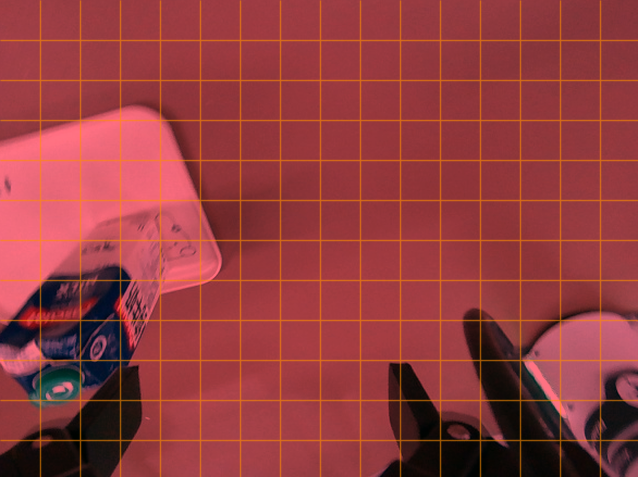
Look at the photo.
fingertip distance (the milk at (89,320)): 198 mm.
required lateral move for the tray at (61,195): Left.
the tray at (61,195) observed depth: 450 mm.
